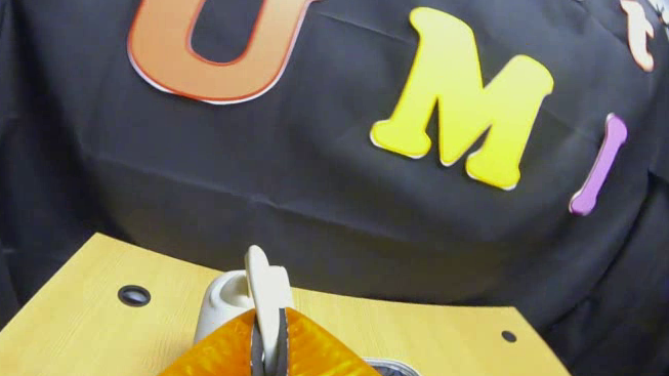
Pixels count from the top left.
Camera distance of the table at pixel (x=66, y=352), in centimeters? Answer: about 24.7 centimeters
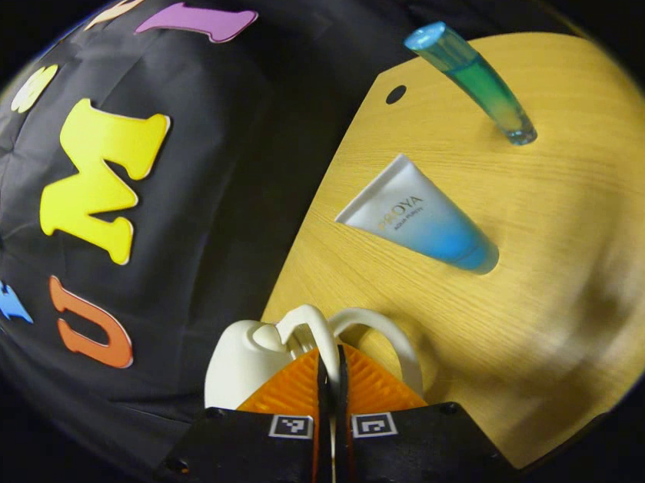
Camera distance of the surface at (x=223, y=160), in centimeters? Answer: about 35.5 centimeters
